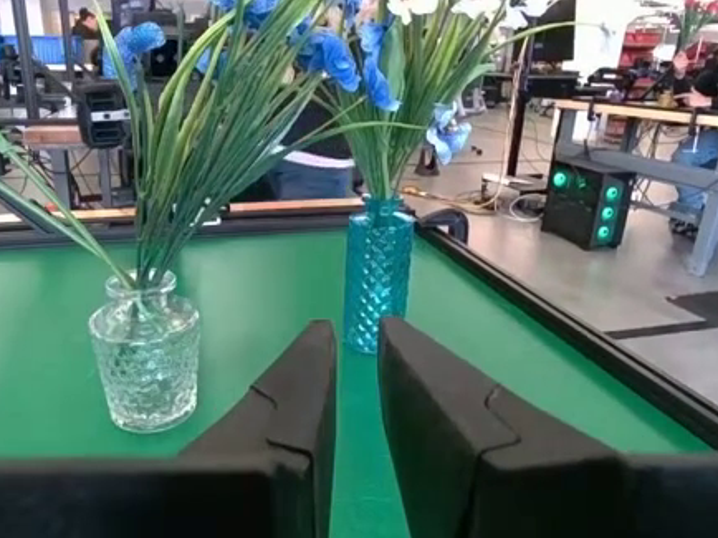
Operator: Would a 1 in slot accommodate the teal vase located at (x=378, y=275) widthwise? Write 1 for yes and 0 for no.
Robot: 0
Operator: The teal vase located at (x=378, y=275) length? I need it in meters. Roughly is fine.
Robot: 0.13 m
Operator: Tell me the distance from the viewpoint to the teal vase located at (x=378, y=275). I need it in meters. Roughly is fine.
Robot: 0.43 m
